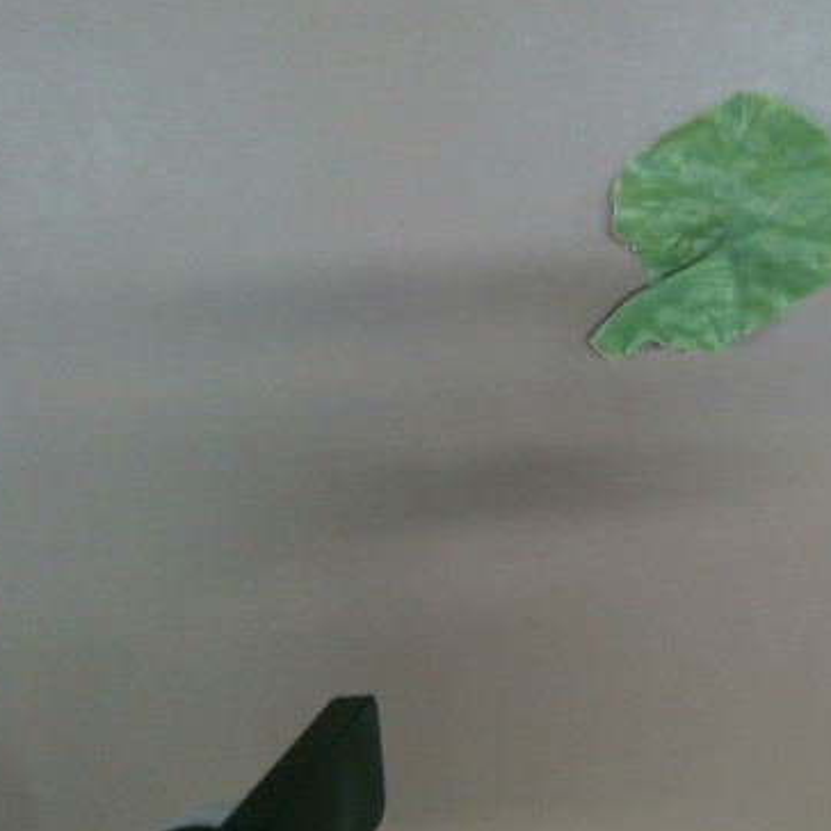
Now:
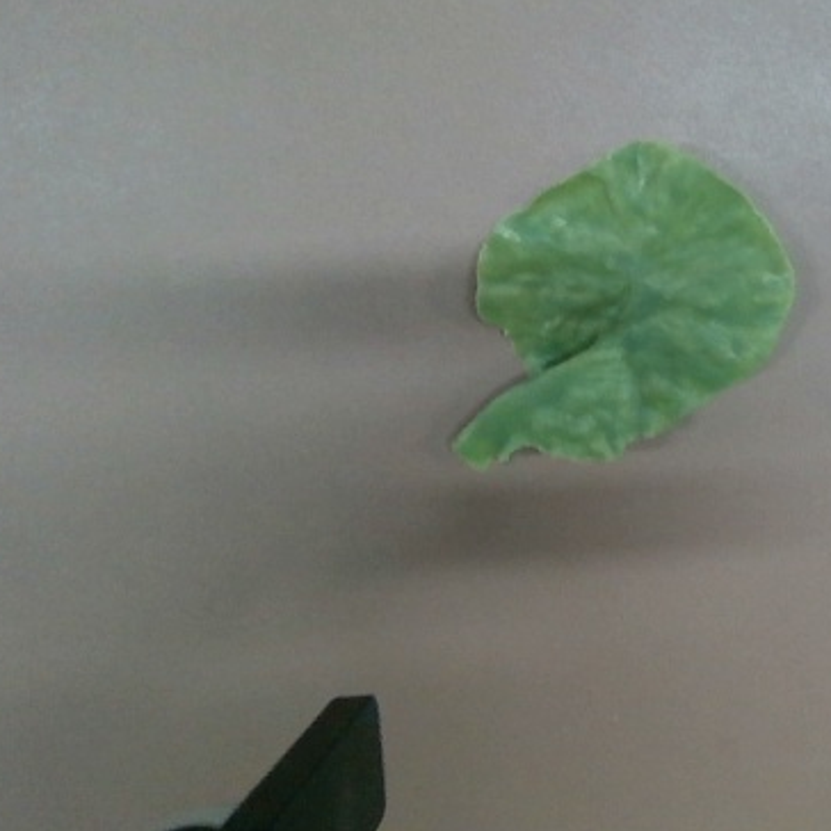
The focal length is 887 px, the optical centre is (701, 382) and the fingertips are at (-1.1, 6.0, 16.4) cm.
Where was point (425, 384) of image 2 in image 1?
[566, 293]
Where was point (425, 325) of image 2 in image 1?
[568, 244]
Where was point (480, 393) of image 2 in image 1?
[611, 299]
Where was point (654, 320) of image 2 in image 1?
[753, 237]
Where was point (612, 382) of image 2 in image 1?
[721, 286]
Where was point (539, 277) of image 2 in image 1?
[661, 203]
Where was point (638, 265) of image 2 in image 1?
[740, 193]
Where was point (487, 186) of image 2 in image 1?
[617, 131]
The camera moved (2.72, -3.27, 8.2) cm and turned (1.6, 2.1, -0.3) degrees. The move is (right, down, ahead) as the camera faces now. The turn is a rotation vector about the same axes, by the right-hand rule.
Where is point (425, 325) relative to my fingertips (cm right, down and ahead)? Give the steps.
Same point in image 1: (568, 244)
Lens distortion: small
Corrected for the turn = (568, 244) rotated by (-1.6, -2.1, 0.3) degrees = (536, 268)
Shift in x = 536 - 425 = 111 px
Pixels from centre = 536 - 701 = -165 px
Depth = (focal length * move right - pixels from centre * move ahead) / shift = (887 * 2.72 - (-165) * 8.2) / 111 = (2412.64 - (-1353)) / 111 = 3765.64 / 111 = 33.9 cm
Right of the camera = (x - centre x) * depth / focal length = (425 - 701) * 33.9 / 887 = -10.5 cm
Down from the camera = (y - centre y) * depth / focal length = (325 - 382) * 33.9 / 887 = -2.2 cm
From the fingertips = (right, down, depth) - fingertips = (-10.5, -2.2, 33.9) - (-1.1, 6.0, 16.4) = (-9.4, -8.2, 17.5) cm
Between the fingers? no
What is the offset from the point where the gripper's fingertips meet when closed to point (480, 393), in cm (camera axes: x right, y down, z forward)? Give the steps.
Same point in image 1: (611, 299)
Lens distortion: small
Corrected for the turn = (611, 299) rotated by (-1.6, -2.1, 0.3) degrees = (579, 323)
Shift in x = 579 - 480 = 99 px
Pixels from centre = 579 - 701 = -122 px
Depth = (focal length * move right - pixels from centre * move ahead) / shift = (887 * 2.72 - (-122) * 8.2) / 99 = (2412.64 - (-1000.4)) / 99 = 3413.04 / 99 = 34.5 cm
Right of the camera = (x - centre x) * depth / focal length = (480 - 701) * 34.5 / 887 = -8.6 cm
Down from the camera = (y - centre y) * depth / focal length = (393 - 382) * 34.5 / 887 = 0.4 cm
From the fingertips = (right, down, depth) - fingertips = (-8.6, 0.4, 34.5) - (-1.1, 6.0, 16.4) = (-7.5, -5.6, 18.1) cm
Between the fingers? no
